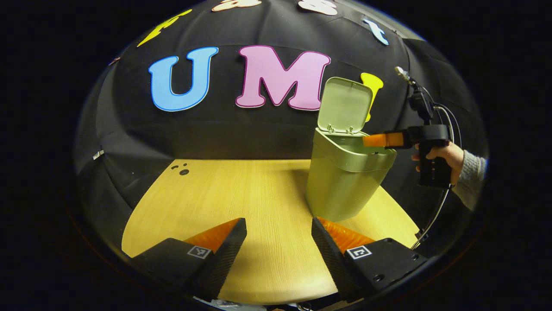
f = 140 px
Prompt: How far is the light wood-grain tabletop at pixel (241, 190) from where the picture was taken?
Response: about 0.482 meters

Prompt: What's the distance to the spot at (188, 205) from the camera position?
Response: about 0.377 meters

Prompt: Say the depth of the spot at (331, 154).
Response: about 0.289 meters

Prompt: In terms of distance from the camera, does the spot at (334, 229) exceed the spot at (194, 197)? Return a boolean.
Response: false

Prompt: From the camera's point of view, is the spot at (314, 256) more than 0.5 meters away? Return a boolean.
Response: false

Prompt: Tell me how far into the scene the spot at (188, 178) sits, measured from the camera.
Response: about 0.509 meters

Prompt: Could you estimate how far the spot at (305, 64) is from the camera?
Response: about 0.407 meters

